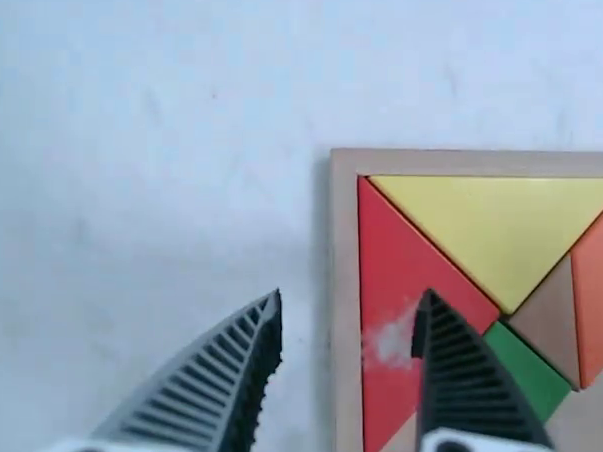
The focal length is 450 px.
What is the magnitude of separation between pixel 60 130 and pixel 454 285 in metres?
0.151

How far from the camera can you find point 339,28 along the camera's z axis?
177mm

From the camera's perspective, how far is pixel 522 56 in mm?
180

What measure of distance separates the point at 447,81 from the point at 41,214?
158 mm

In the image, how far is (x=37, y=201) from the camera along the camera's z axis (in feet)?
0.529

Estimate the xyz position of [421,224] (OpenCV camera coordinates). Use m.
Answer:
(0.042, -0.001, 0.158)

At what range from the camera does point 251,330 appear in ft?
0.360

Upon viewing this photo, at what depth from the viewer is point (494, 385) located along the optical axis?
92 mm

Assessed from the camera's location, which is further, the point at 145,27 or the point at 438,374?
the point at 145,27

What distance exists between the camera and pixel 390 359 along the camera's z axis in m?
0.153

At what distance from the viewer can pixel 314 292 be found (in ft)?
0.535

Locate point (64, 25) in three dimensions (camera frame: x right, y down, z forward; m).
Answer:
(-0.088, -0.075, 0.170)

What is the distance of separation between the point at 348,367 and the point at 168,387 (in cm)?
7.6

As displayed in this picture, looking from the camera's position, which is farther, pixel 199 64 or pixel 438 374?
pixel 199 64

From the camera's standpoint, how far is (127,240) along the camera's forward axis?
6.36 inches

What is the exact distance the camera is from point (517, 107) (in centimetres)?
17.7

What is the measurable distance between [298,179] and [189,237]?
0.045m

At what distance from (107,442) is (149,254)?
91 millimetres

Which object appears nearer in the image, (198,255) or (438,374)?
(438,374)

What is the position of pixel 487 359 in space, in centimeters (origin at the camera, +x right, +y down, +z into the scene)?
(4.0, 2.9, 9.8)
